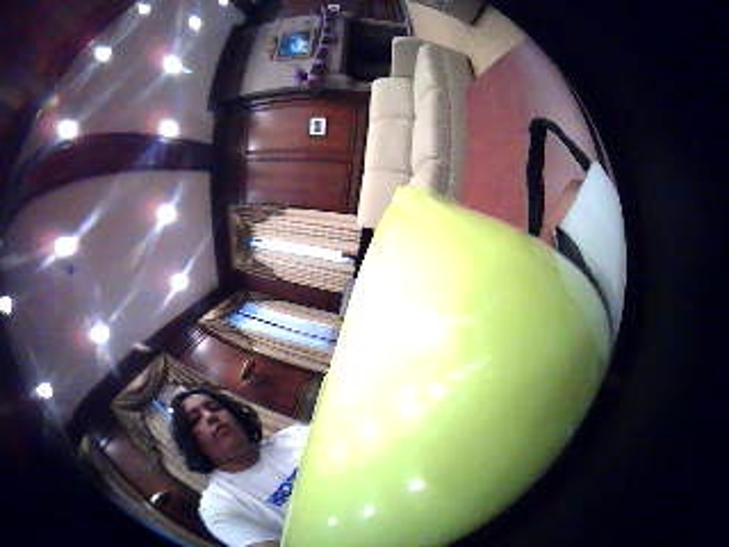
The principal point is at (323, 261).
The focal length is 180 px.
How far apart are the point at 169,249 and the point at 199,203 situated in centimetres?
125.8

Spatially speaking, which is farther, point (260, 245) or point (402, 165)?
point (260, 245)

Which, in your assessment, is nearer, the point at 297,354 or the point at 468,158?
the point at 468,158

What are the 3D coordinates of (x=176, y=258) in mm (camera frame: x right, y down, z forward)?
(-3198, -61, 3136)

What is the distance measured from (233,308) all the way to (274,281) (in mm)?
1223

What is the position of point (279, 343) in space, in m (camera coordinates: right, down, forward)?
(-0.830, 1.549, 3.097)

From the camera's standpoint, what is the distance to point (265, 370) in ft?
9.115

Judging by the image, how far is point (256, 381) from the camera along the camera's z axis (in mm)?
2555

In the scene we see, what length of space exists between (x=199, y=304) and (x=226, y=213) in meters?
2.453

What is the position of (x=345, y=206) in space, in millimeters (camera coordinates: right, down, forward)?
(427, -1065, 3289)

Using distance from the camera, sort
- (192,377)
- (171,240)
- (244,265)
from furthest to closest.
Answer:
(244,265), (171,240), (192,377)

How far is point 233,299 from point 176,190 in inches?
115.12

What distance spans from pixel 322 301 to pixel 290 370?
1.691 meters

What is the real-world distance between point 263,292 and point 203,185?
3.050m

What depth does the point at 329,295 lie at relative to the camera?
12.961 ft

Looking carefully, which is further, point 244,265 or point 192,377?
point 244,265

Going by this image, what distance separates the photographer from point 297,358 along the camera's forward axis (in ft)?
9.372

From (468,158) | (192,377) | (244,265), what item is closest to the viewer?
(468,158)

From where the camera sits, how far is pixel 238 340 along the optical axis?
10.089 feet

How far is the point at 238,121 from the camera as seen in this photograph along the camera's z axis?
123.84 inches

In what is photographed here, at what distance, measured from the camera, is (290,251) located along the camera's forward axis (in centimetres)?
368.8

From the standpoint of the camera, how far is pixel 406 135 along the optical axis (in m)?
1.270

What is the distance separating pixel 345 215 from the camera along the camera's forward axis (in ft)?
10.452
